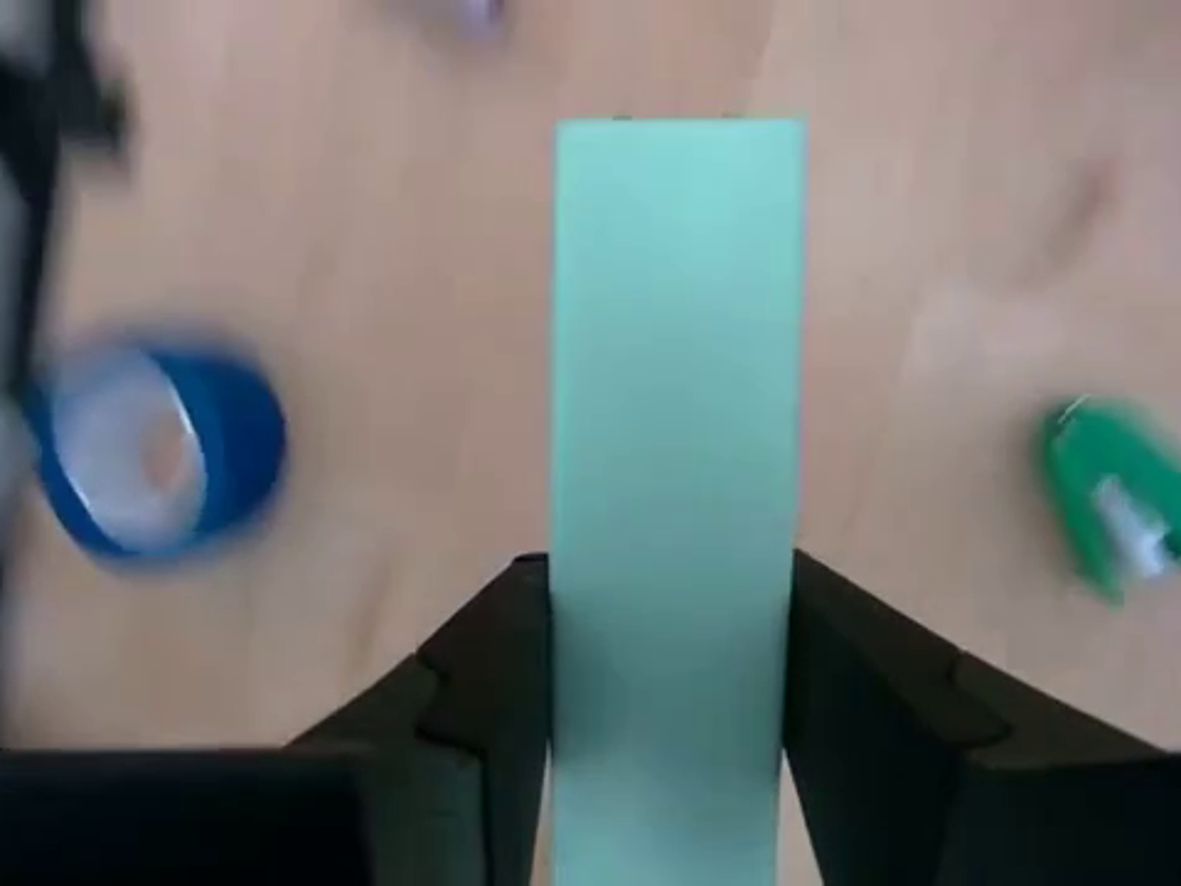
Operator: For a two-finger grasp, how wide is the blue tape roll at [175, 382] in mm? No need to be exact. Just the number.
Robot: 66
Operator: Range to the blue tape roll at [175, 382] in mm? No need to be exact. Just the number.
Robot: 199
